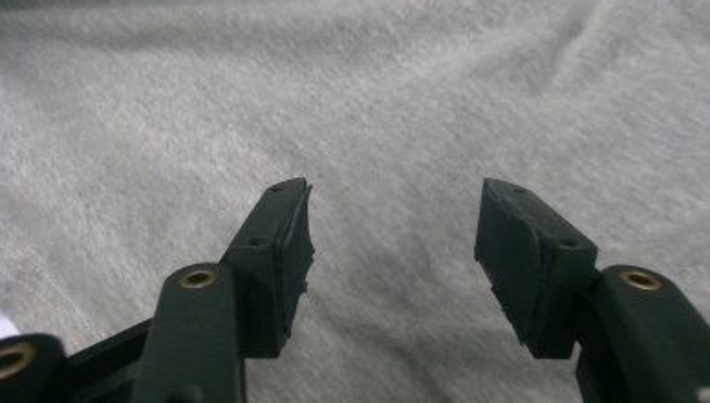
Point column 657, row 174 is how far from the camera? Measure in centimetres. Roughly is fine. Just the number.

14

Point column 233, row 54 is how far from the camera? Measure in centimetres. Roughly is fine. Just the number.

19

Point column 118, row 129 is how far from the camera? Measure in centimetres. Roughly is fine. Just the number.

17

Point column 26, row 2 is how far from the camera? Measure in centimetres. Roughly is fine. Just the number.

23

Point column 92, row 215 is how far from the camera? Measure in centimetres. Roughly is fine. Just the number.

15

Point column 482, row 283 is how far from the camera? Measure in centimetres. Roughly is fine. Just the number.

12

